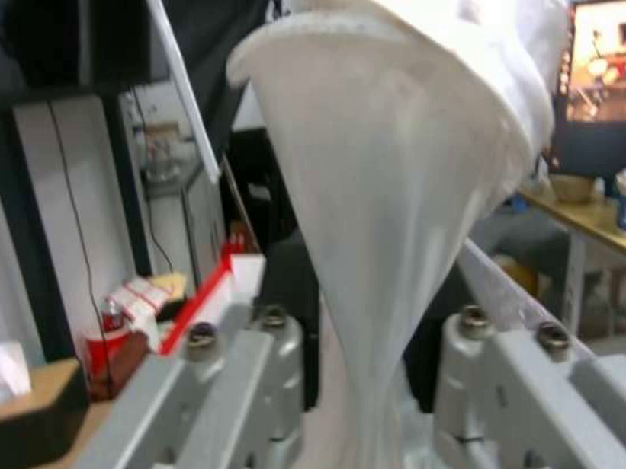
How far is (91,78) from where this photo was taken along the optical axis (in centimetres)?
83.7

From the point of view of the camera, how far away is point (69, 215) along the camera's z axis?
0.918 m

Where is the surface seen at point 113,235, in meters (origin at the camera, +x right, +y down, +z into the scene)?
(-0.621, 0.002, 1.160)

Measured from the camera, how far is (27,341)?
0.818 metres

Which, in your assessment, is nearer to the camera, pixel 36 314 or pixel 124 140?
pixel 36 314

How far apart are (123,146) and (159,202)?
1.361 ft

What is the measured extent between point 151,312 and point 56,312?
345 millimetres

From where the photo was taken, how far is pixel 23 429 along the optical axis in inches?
21.60

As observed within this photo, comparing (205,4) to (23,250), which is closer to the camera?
(23,250)

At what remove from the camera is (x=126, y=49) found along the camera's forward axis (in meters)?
1.004

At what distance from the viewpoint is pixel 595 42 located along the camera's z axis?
926 mm

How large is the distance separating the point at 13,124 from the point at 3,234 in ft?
0.654

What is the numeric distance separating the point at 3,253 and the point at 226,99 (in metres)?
0.618

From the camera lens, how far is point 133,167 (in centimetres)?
123.9

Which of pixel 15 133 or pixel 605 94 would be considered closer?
pixel 15 133

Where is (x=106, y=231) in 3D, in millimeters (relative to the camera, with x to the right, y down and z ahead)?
(-619, -6, 1118)

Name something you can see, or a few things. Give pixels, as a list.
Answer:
- cup [380, 240]

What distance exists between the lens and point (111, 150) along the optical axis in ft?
3.864
